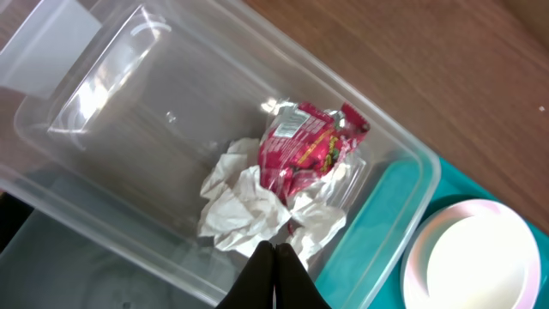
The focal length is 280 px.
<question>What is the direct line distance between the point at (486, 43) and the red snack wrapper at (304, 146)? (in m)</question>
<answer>about 0.303 m</answer>
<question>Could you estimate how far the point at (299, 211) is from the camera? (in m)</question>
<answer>about 0.256 m</answer>
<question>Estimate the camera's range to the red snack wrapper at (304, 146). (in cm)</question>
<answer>about 23.1 cm</answer>
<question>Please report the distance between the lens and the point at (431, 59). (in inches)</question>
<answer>about 13.2 in</answer>
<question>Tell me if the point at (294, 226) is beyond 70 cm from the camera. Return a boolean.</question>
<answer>false</answer>
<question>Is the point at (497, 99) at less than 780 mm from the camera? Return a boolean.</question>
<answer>true</answer>
